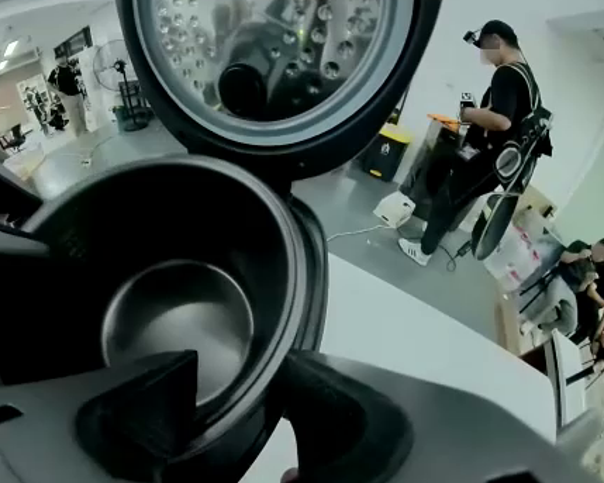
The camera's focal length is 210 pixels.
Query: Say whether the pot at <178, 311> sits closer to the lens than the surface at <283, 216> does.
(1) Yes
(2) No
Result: 2
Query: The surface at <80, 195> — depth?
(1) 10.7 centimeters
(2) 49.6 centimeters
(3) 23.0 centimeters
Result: 1
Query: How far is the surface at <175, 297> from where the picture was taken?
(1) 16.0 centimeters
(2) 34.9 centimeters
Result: 1
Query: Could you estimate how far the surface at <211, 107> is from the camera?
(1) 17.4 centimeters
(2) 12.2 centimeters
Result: 1
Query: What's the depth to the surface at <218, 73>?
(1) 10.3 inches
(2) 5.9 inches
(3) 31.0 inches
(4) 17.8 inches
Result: 2
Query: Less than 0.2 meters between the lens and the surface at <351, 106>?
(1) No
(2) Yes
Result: 2
